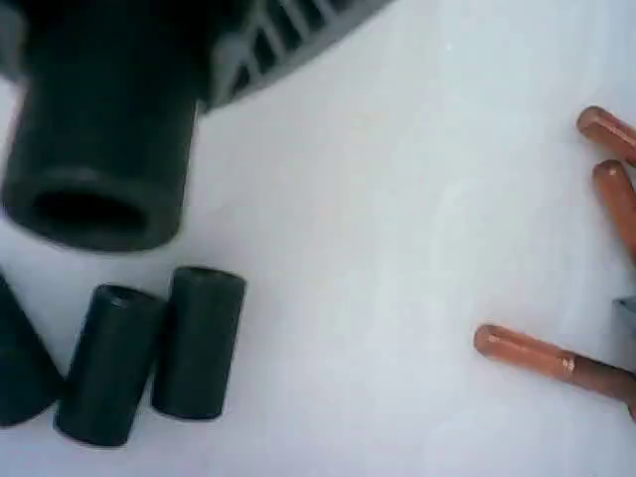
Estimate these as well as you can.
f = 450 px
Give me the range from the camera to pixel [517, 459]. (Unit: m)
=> 0.194
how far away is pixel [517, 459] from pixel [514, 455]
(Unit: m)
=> 0.002
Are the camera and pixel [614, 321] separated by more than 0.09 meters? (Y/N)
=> Y
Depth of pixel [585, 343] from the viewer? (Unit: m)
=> 0.199
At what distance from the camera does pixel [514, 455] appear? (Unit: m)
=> 0.195
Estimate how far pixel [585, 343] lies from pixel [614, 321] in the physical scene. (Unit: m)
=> 0.017
